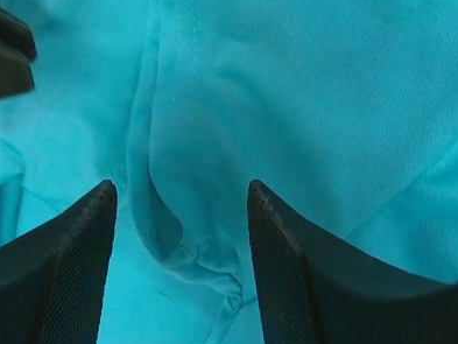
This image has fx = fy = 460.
The distance from the fingertips to the teal cloth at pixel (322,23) is 0.07 metres.
